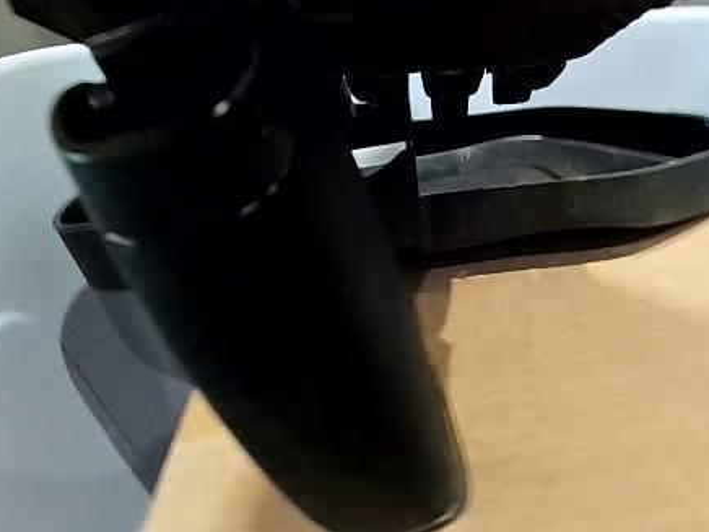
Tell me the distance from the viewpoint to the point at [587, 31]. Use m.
0.063 m

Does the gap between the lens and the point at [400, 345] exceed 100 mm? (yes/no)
No

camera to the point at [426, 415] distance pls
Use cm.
7.7 cm

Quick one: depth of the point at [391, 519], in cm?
7.9 cm

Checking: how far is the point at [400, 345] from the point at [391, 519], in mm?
31 mm

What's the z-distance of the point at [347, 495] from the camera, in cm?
7.8 cm

